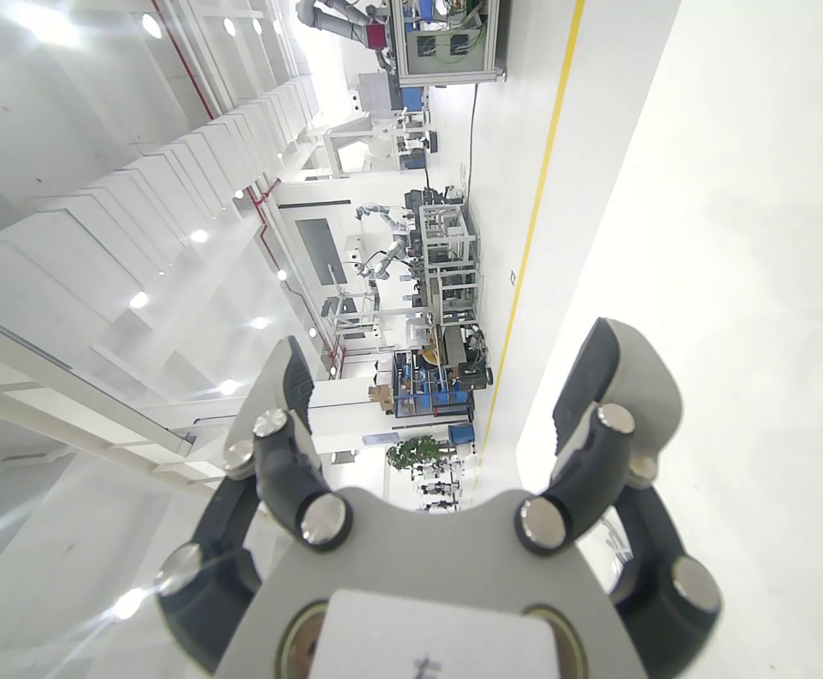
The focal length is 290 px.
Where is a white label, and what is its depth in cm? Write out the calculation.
Location: (373, 635)
Opposite edges: (321, 634), (552, 634)
Apparent span = 552 - 321 = 231 px
Real span ≈ 3.5 cm
Distance = focal length × real span / apparent span = 290 × 3.5 / 231 = 4.4 cm
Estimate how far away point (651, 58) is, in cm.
106.9
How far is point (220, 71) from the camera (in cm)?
455.7
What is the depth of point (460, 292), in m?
4.59
